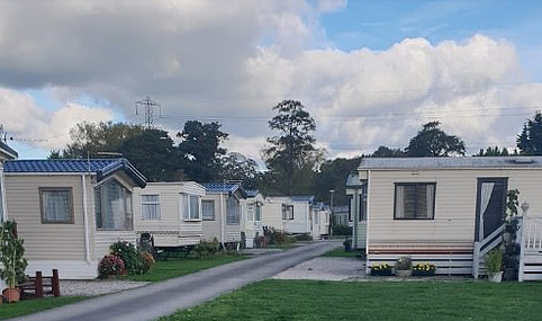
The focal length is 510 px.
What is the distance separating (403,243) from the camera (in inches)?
570

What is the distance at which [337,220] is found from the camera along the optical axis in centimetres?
5424

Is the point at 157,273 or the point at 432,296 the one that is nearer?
the point at 432,296

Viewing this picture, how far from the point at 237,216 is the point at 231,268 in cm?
1087

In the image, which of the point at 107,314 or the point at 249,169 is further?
the point at 249,169

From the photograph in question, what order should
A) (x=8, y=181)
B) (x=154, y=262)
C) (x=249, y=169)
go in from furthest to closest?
(x=249, y=169)
(x=154, y=262)
(x=8, y=181)

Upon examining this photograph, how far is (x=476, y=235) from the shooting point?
46.3 ft

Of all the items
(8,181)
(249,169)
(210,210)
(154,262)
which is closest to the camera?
(8,181)

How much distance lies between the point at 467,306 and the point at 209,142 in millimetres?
39111

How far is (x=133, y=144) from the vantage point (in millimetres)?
41519

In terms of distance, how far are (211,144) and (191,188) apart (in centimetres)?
2473

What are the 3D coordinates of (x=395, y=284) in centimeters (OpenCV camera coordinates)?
(289, 288, 1206)

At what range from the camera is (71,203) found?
14088mm

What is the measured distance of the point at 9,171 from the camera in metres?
13.9

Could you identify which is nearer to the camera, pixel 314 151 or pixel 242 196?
pixel 242 196

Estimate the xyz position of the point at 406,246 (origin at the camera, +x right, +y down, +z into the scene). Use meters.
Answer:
(3.79, 2.39, 14.45)

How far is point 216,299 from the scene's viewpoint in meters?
10.0

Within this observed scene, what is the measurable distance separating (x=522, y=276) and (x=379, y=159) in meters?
5.05

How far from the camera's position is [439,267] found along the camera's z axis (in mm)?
14260

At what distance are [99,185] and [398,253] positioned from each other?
340 inches

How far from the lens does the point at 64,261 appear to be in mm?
14139

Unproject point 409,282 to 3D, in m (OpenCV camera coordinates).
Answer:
(3.38, 2.95, 12.59)

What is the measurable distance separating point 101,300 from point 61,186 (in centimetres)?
500
